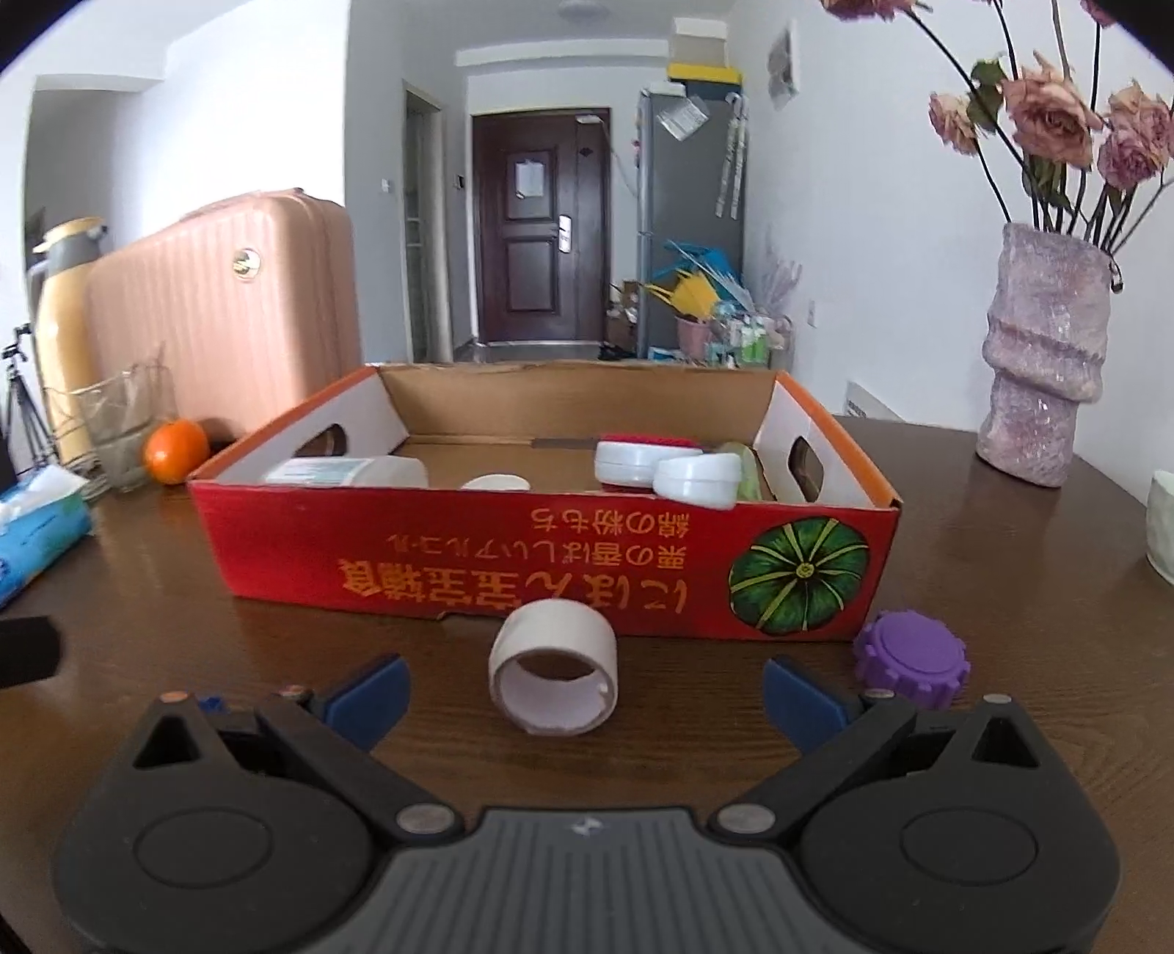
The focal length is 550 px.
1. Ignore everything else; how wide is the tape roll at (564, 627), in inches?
1.7 in
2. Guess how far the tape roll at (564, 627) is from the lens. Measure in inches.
7.0 in
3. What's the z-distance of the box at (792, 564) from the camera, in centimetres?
20.6 cm
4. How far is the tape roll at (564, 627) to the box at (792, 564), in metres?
0.095 m
